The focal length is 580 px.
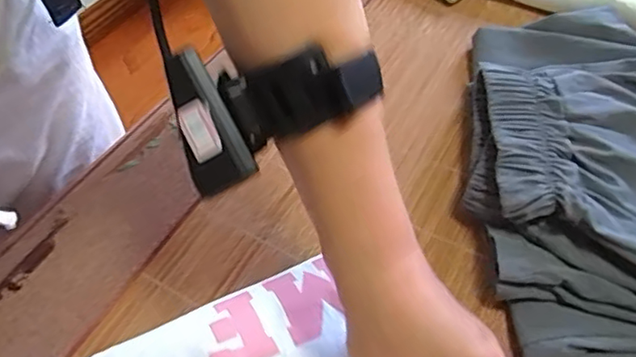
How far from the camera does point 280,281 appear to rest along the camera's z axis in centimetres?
35.9

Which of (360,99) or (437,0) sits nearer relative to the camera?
(360,99)

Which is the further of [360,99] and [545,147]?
[545,147]

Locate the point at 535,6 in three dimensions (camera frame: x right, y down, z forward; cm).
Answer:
(20.9, -16.5, 53.5)

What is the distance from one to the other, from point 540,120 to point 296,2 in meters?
0.24

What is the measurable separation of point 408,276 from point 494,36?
0.30 metres

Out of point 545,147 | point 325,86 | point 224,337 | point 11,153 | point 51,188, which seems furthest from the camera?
point 51,188

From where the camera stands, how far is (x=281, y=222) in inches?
16.89

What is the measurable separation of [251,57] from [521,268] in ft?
0.70

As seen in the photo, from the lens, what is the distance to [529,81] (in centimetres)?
44.3

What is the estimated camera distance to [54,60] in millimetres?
449

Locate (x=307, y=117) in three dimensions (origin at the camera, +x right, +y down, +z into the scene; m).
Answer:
(-0.004, -0.028, 0.261)

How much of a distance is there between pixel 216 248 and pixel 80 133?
0.18 meters

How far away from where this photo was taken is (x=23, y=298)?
1.331 ft

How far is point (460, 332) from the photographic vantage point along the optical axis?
10.35 inches

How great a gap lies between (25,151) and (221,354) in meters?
0.26

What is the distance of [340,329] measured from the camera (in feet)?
1.09

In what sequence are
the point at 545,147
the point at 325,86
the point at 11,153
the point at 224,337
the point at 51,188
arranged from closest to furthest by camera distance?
1. the point at 325,86
2. the point at 224,337
3. the point at 545,147
4. the point at 11,153
5. the point at 51,188

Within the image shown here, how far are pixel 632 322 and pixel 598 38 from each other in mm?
252

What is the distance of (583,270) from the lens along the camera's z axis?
0.36 meters

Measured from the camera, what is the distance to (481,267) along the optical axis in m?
0.40

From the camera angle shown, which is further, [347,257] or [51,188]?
[51,188]

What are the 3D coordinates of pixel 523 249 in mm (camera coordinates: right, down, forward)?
(132, 45, 372)
